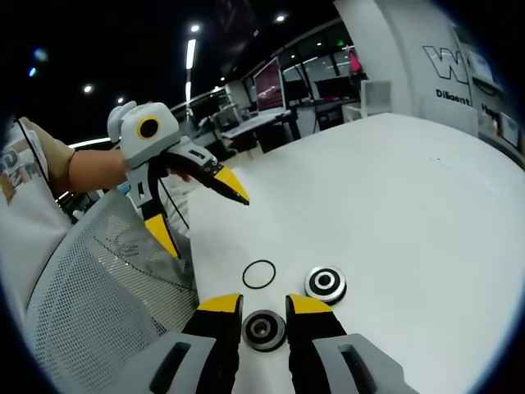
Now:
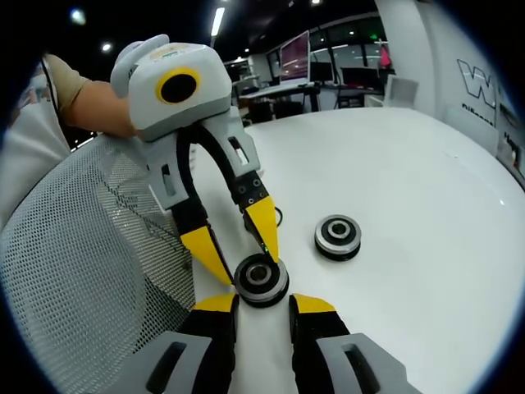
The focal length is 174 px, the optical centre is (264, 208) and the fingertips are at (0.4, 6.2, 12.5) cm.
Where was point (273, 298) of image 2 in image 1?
[274, 344]
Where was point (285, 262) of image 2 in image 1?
[282, 312]
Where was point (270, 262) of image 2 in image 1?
[269, 318]
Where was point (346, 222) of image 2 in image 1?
[331, 271]
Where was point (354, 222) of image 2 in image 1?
[338, 270]
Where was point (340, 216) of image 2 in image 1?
[326, 266]
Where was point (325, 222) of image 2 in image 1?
[312, 275]
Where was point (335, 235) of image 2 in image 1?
[322, 287]
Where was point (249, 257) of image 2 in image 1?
[252, 313]
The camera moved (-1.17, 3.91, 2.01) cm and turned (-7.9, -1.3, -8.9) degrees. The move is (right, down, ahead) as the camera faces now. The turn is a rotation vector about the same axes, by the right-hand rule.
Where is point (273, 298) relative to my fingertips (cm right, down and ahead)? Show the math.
In image 1: (274, 344)
Lens distortion: too large to triangulate
Depth by eye ≈ 11.5 cm
Right of the camera ≈ 0.7 cm
Down from the camera ≈ 6.5 cm
From the fingertips = (right, down, depth) − fingertips = (0.7, 6.5, 11.5) − (0.4, 6.2, 12.5) = (0.3, 0.3, -1.0) cm
Between the fingers? yes
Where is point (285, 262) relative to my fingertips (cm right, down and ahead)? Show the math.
In image 1: (282, 312)
Lens distortion: too large to triangulate
Depth by eye ≈ 14.9 cm
Right of the camera ≈ 1.9 cm
Down from the camera ≈ 4.8 cm
From the fingertips = (right, down, depth) − fingertips = (1.9, 4.8, 14.9) − (0.4, 6.2, 12.5) = (1.5, -1.4, 2.4) cm
Between the fingers? no
